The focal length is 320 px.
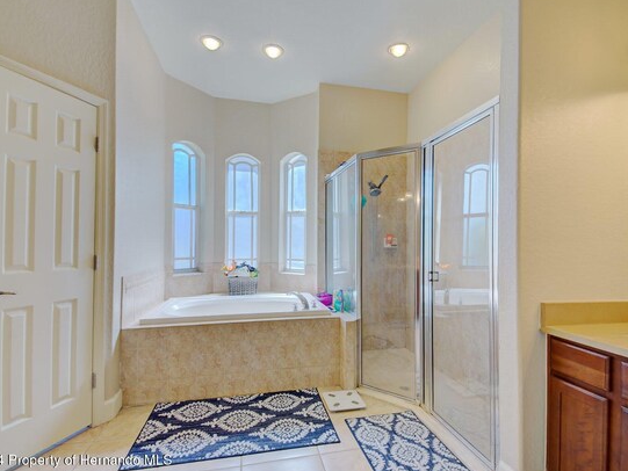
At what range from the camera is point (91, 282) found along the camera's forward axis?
6.90 feet

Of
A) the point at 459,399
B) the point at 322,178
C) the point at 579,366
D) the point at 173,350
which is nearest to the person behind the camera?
the point at 579,366

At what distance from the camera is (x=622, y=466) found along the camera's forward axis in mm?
1096

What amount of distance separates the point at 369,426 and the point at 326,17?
288cm

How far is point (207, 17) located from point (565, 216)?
270 cm

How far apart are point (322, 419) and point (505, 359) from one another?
125 cm

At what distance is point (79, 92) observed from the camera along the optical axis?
201 cm

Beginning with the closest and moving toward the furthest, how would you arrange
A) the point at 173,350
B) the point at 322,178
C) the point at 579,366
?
the point at 579,366 < the point at 173,350 < the point at 322,178

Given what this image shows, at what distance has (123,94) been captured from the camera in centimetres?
235

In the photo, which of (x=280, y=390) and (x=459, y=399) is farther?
(x=280, y=390)

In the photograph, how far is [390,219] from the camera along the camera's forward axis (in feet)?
8.97

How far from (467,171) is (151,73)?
110 inches

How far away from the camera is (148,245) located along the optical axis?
2.88 metres

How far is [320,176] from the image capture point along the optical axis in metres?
3.43

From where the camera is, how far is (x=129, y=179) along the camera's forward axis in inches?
96.4

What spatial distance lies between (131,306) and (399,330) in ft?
7.05

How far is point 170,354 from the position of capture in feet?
7.91

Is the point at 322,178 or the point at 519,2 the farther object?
the point at 322,178

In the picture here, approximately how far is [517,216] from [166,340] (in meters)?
2.40

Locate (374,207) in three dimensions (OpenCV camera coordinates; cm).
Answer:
(54, -25, 277)

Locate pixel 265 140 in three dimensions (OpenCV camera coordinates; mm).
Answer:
(-595, -1184, 4019)

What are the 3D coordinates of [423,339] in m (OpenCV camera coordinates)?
(0.80, 0.76, 2.28)

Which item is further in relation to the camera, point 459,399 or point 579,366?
point 459,399
